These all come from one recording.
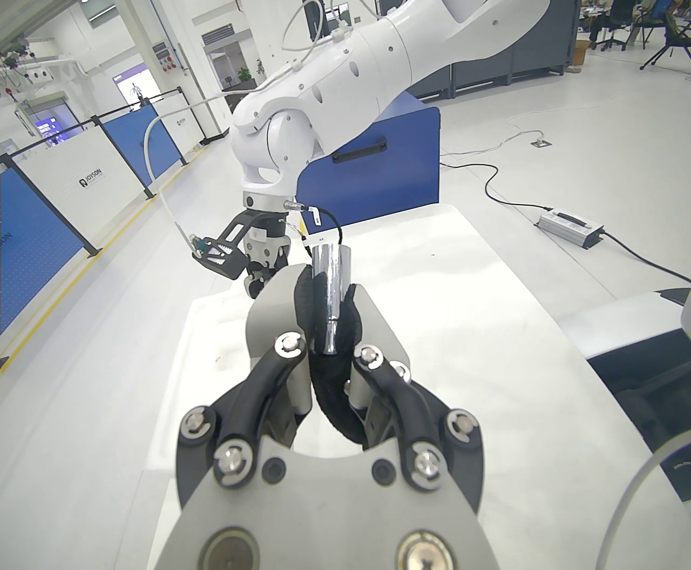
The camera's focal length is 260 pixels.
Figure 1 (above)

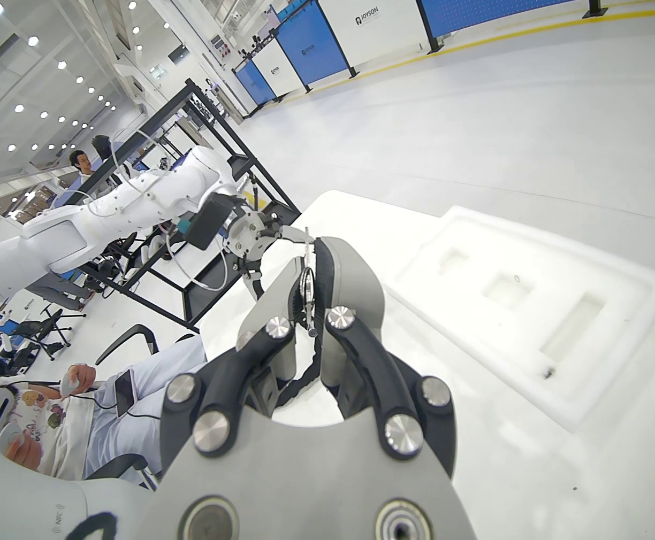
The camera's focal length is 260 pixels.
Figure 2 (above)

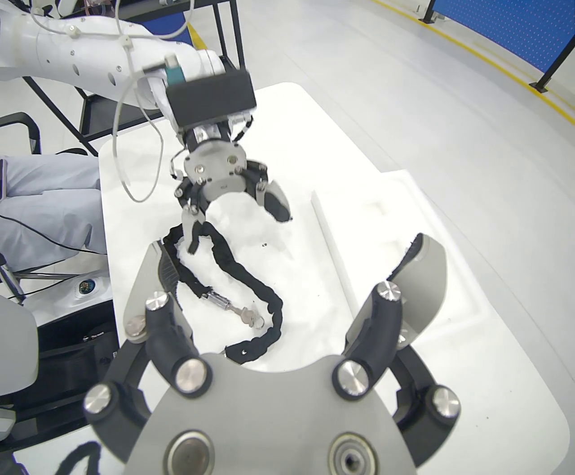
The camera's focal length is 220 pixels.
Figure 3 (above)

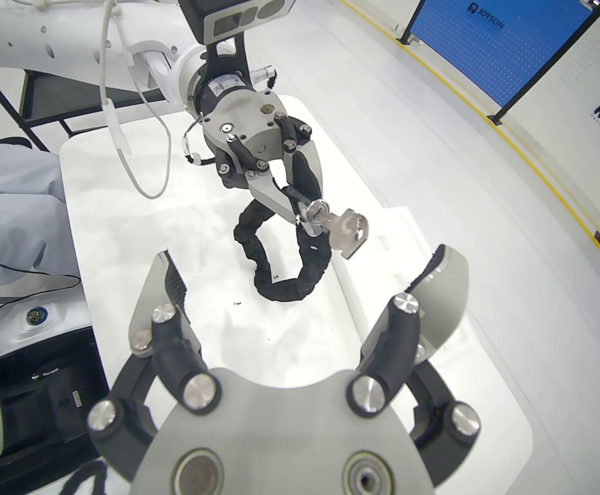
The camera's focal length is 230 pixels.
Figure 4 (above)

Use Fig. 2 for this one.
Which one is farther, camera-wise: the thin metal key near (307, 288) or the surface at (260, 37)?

The surface at (260, 37) is the farther one.

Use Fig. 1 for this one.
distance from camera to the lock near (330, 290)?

Its depth is about 0.12 m.

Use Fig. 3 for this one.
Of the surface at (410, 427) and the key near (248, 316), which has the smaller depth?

The surface at (410, 427), by the look of it.

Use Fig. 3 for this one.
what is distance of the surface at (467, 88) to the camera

1.68 m, roughly.

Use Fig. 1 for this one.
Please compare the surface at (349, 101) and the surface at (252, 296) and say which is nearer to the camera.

Going with the surface at (349, 101).

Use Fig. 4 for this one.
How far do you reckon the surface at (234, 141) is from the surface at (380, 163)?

Approximately 1.57 m.

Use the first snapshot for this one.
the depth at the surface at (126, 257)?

2.52 m from the camera.

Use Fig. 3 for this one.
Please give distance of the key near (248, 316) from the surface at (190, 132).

approx 0.29 m

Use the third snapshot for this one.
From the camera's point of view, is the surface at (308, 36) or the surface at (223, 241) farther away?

The surface at (308, 36), I'd say.

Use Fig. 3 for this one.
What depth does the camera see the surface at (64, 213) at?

Close to 0.54 m.

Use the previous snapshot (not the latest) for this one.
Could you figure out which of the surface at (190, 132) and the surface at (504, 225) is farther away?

My answer is the surface at (504, 225).

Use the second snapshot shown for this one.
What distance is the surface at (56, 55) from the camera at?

3.83 m from the camera.

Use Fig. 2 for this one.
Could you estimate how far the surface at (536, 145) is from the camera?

1.26 m or so.

